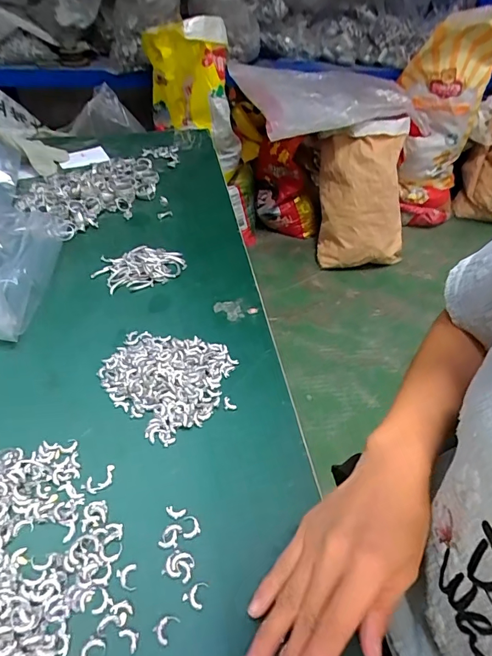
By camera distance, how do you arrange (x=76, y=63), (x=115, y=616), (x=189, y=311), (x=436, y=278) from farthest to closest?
(x=76, y=63)
(x=436, y=278)
(x=189, y=311)
(x=115, y=616)

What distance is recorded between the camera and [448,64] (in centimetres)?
152.4

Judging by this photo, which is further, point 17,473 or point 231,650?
point 17,473

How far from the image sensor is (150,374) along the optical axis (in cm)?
38.1

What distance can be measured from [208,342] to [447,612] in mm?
276

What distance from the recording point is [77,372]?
1.310 feet

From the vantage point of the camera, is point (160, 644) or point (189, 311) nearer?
point (160, 644)

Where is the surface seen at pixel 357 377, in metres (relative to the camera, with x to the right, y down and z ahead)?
(0.339, 0.152, 1.311)

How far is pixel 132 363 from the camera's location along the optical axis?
39.0cm

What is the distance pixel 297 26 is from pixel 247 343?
5.365 feet

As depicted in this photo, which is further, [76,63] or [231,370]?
[76,63]

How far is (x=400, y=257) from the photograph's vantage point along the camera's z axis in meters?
1.706

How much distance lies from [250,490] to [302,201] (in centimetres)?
160.4

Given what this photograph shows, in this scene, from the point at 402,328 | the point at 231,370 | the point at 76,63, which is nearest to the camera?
the point at 231,370

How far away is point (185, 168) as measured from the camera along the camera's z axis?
66.5 centimetres

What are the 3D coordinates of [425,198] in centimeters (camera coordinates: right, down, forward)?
(78.0, -56.4, 186.3)

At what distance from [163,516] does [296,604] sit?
108mm

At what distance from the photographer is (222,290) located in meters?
0.479

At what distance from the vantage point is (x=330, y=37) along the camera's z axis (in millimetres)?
1630

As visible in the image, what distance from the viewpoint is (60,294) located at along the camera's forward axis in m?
0.468

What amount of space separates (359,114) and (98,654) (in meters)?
1.553

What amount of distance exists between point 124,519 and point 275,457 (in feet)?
0.394

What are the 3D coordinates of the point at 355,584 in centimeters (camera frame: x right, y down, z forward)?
(6.1, 14.3, 23.9)
